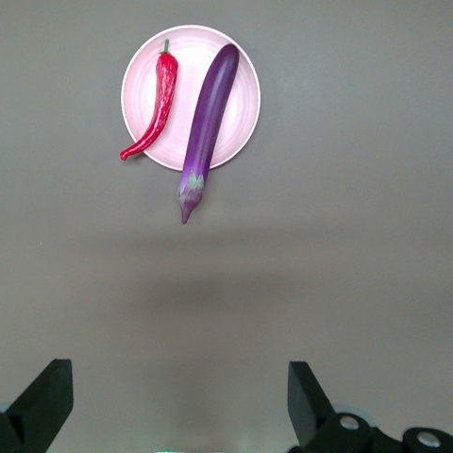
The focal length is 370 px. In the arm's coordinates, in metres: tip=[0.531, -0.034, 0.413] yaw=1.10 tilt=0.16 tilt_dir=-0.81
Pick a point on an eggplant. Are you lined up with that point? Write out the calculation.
Eggplant: pixel (217, 84)
Where the gripper would land: (212, 206)
Error right in the picture: about 0.011 m
Error up in the picture: about 0.174 m
Picture right, in the arm's axes = (cos(yaw), sin(yaw)) = (cos(1.10), sin(1.10)) = (0.454, 0.891)
Picture up, in the arm's axes = (-sin(yaw), cos(yaw)) = (-0.891, 0.454)
Move = error right * picture right + error up * picture up = 0.011 * (0.454, 0.891) + 0.174 * (-0.891, 0.454) = (-0.150, 0.089) m
Target = tip + move = (0.531, -0.034) + (-0.150, 0.089) = (0.381, 0.055) m
Length of the move = sqrt((-0.150)^2 + 0.089^2) = 0.174 m
Lined up (within 0.02 m)? 0.174 >= 0.02, so no
